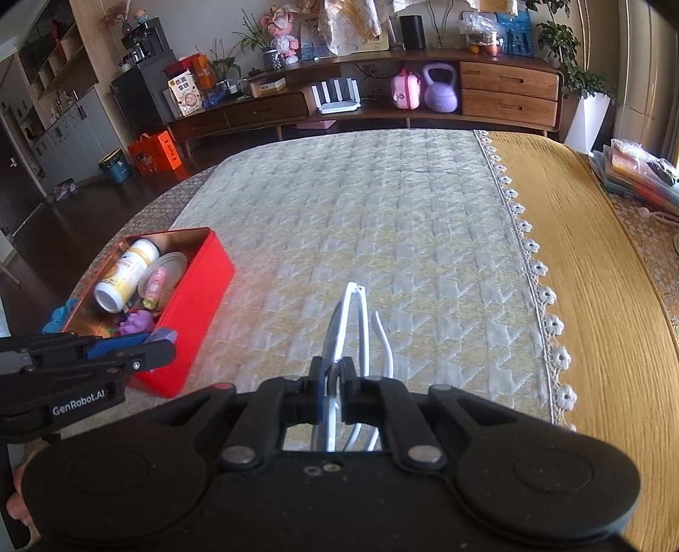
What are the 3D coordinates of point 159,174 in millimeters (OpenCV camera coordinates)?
(-1342, -890, 2068)

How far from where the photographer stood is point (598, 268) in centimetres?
25.7

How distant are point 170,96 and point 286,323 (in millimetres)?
2288

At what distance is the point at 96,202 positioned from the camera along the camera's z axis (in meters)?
2.210

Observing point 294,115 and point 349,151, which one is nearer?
point 349,151

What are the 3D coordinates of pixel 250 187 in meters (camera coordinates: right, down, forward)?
(-0.139, -0.171, 0.500)

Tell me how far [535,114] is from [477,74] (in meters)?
0.347

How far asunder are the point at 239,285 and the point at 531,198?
390 mm

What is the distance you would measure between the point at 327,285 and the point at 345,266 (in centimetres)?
2.9

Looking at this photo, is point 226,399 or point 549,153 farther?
point 549,153

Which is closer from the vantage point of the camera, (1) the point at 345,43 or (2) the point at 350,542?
(2) the point at 350,542

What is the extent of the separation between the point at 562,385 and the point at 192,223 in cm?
52.6

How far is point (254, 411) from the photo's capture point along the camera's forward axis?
7.4 cm

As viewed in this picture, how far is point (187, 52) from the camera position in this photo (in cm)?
168.0

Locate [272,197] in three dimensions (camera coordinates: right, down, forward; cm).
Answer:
(-9.2, -14.1, 46.1)

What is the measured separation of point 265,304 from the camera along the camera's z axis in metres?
0.323

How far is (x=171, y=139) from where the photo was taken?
192.2 cm

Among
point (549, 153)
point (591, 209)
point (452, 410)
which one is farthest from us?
point (549, 153)

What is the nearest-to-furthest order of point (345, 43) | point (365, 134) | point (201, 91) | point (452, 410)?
point (452, 410) → point (365, 134) → point (345, 43) → point (201, 91)

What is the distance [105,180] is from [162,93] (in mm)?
1454

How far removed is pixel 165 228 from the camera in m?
0.496

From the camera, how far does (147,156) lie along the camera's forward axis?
198.2cm

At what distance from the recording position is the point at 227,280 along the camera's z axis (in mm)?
351
